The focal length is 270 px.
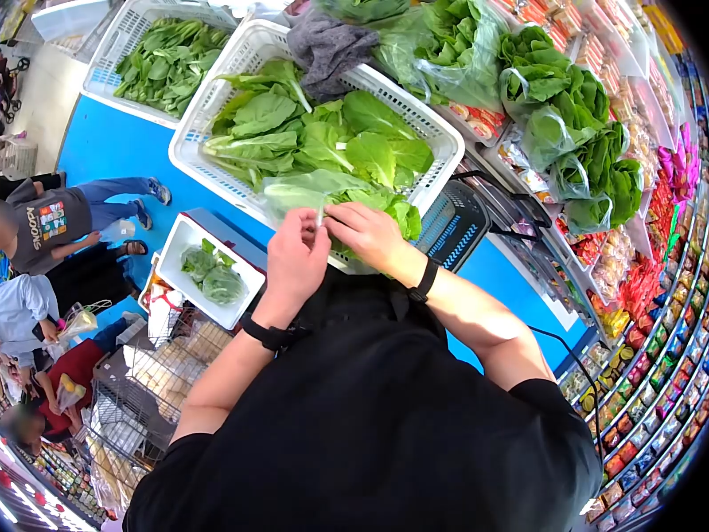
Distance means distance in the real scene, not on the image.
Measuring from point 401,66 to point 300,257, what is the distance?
445 millimetres

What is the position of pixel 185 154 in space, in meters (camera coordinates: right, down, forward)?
(-0.431, -0.287, 0.560)

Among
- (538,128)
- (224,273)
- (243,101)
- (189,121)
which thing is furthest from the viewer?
(224,273)

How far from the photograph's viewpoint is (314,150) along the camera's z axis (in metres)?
0.63

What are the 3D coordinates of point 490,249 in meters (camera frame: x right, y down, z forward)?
(0.911, -0.104, 1.657)

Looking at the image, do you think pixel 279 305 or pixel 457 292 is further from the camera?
pixel 457 292

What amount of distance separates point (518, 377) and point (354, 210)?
0.35 metres

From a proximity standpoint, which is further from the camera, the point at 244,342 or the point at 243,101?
the point at 243,101

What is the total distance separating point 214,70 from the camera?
44.2 centimetres

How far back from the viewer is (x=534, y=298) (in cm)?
186.9

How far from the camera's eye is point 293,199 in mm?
469

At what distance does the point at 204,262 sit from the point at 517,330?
58.31 inches

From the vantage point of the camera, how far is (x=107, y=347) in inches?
56.96

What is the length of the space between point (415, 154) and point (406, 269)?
0.39 metres

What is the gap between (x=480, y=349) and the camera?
0.40 metres

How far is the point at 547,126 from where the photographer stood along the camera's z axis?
0.39m

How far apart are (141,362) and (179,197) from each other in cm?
103.3

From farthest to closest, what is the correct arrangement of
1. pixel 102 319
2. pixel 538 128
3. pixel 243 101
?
pixel 102 319 > pixel 243 101 > pixel 538 128

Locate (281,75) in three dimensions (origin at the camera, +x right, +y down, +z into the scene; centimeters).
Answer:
(-18.6, -51.8, 58.9)

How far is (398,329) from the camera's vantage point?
422 mm

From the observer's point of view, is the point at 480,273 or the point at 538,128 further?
the point at 480,273

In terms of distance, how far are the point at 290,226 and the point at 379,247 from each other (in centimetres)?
13.8

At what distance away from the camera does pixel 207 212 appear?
1.36m
